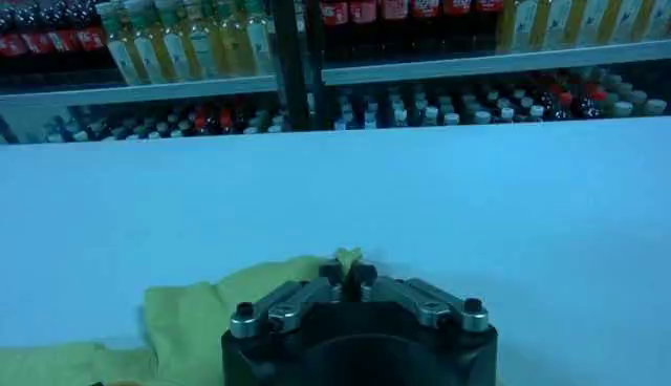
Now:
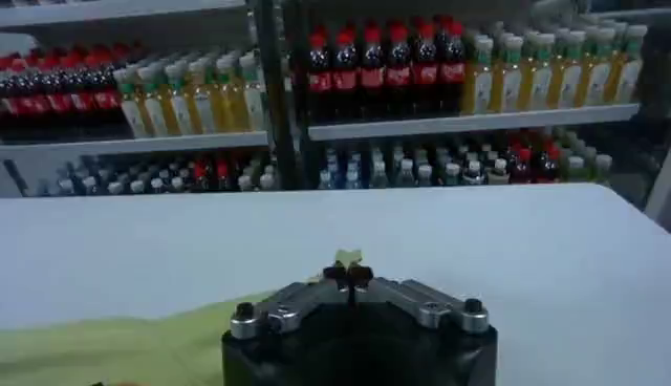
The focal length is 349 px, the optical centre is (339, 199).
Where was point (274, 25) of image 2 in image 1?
out of view
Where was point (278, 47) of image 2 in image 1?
out of view
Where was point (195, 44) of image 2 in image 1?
out of view
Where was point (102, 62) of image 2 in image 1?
out of view
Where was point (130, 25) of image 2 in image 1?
out of view
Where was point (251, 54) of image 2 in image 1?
out of view
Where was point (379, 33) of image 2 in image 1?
out of view
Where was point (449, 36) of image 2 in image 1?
out of view
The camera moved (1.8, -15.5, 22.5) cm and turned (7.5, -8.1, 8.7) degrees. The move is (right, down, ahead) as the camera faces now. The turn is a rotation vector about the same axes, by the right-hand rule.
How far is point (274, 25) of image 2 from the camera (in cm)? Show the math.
Same point in image 1: out of view, so can't triangulate
Depth ≈ 78.9 cm
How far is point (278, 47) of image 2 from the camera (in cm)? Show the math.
Same point in image 1: out of view, so can't triangulate
Depth ≈ 80.8 cm
